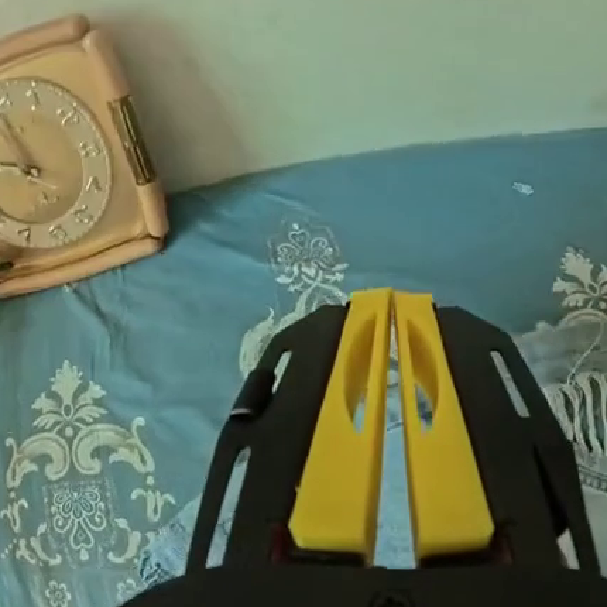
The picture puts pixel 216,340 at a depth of 0.58 metres.
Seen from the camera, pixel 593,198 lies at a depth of 0.62 metres.
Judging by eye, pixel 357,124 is 0.74 metres from the camera.
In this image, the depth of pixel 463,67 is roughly 0.66 metres.
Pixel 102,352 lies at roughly 0.60 metres from the camera.
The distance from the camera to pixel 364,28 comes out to 0.59 metres.
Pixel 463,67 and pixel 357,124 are 0.24 metres apart.
